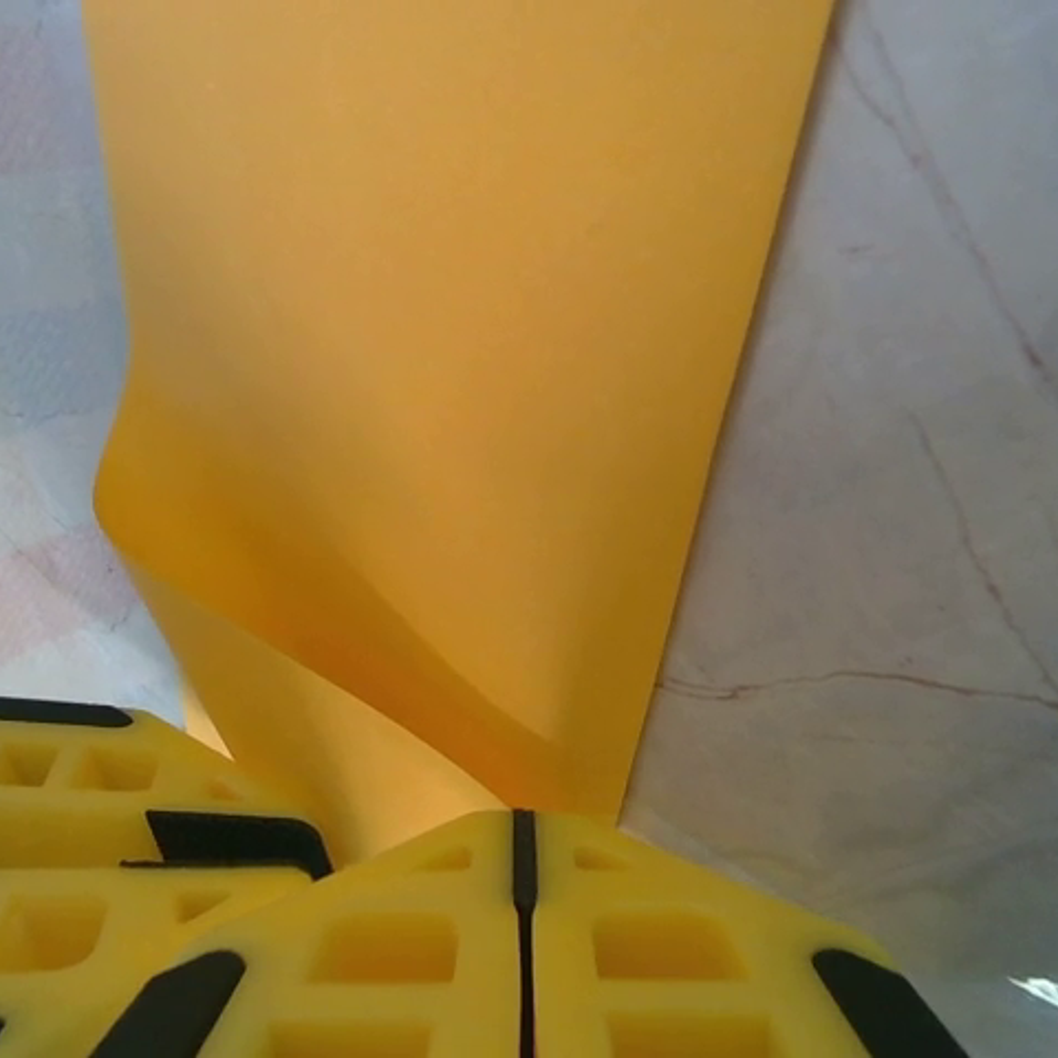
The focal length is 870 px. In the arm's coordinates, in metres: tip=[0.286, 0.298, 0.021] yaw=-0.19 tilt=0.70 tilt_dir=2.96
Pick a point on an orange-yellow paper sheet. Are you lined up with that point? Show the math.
Orange-yellow paper sheet: at (441, 241)
Where the gripper would land if lowered straight down: (579, 808)
Offset right in the image ≈ -0.018 m
Offset up in the image ≈ 0.061 m
Image right, in the arm's axes = (cos(yaw), sin(yaw)) = (cos(-0.19), sin(-0.19)) = (0.982, -0.189)
Image up, in the arm's axes = (-sin(yaw), cos(yaw)) = (0.189, 0.982)
Move = offset right × image right + offset up × image up = -0.018 × (0.982, -0.189) + 0.061 × (0.189, 0.982) = (-0.006, 0.063) m
Target = tip + move = (0.286, 0.298) + (-0.006, 0.063) = (0.280, 0.361) m
Distance to move = √((-0.006)² + 0.063²) = 0.063 m
Lined up (within 0.02 m)? 0.063 ≥ 0.02, so no
